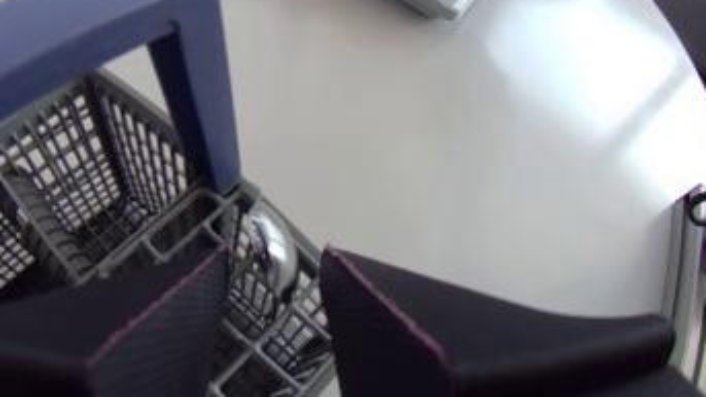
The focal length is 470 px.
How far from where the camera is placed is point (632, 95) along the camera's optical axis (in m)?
0.432

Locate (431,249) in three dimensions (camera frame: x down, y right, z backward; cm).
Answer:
(3.3, 5.0, -29.5)

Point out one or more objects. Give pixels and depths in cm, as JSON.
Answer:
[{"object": "basket", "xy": [29, 206], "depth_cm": 14.3}, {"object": "spoon", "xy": [264, 241], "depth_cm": 13.9}]

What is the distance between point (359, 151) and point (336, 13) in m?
0.137

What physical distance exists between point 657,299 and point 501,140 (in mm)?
194

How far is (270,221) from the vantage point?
0.143 m

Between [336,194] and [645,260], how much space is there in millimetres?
269

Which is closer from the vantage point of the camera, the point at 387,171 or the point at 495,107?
the point at 387,171

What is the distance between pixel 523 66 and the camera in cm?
40.1

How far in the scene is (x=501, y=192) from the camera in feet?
1.080

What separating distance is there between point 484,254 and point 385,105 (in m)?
0.128

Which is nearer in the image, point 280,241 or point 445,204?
point 280,241

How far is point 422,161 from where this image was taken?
324 mm

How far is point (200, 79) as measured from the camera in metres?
0.093

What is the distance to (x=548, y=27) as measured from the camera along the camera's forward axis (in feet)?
1.452

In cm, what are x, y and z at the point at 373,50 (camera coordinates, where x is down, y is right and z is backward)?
(-11.8, 1.8, -36.2)

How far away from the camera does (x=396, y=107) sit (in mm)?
340

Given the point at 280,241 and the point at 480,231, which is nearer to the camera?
the point at 280,241
